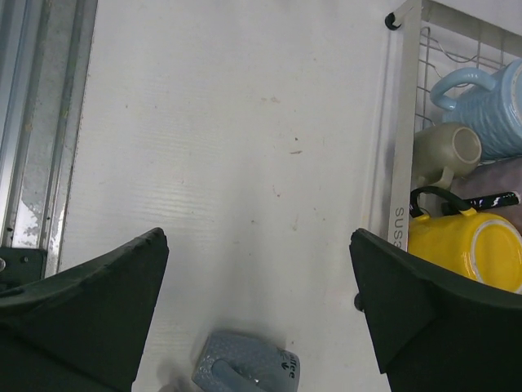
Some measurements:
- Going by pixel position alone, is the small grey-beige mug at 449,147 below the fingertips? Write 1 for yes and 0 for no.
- 0
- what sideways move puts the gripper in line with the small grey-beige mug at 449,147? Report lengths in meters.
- 0.191 meters right
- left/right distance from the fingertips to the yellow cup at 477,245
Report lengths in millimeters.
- 185 millimeters right
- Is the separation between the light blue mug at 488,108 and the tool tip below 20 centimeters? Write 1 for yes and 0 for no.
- 0
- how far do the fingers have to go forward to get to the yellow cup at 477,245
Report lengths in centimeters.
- 5.9 centimeters
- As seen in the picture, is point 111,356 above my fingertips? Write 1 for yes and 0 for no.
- 0
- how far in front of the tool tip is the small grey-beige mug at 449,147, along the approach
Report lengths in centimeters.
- 16.3 centimeters
